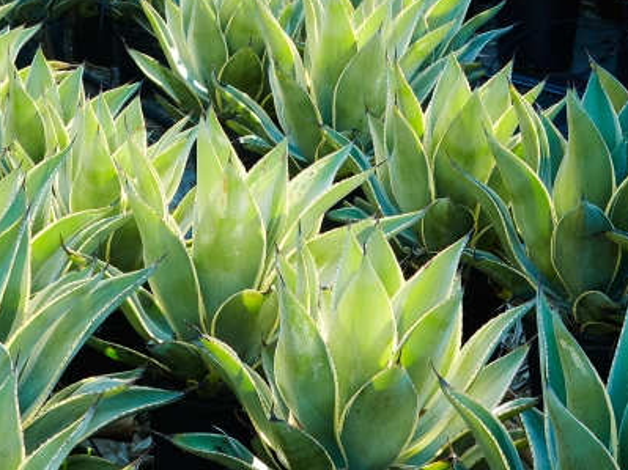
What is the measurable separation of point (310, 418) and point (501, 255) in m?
0.74

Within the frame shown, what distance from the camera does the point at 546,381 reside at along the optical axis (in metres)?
1.42

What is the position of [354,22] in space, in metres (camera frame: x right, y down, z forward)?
(0.10, -0.50, 2.67)

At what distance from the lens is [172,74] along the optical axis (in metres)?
2.78

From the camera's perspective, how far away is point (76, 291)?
1561 mm

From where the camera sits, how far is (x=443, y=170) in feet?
6.97

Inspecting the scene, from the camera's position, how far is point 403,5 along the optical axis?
2.89 meters

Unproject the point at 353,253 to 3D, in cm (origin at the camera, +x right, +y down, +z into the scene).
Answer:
(6, 3, 163)

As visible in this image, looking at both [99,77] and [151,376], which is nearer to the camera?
[151,376]

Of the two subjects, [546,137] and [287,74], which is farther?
[287,74]

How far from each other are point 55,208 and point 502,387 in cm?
83

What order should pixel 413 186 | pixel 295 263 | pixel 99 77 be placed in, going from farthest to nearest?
pixel 99 77 > pixel 413 186 > pixel 295 263

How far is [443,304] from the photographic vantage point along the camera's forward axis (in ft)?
5.09

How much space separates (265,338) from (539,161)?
1.93 ft

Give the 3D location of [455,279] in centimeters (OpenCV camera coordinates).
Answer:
(20, 6, 168)

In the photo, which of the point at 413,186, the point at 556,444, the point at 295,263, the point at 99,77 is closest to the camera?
the point at 556,444

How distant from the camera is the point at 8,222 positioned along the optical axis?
1716mm

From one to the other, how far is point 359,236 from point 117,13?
1.95 meters

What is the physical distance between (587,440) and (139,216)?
772 mm

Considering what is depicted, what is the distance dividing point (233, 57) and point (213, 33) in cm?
8

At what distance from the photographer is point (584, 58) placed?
486 centimetres

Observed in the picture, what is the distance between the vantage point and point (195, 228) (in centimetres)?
180

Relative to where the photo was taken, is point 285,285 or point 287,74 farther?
point 287,74
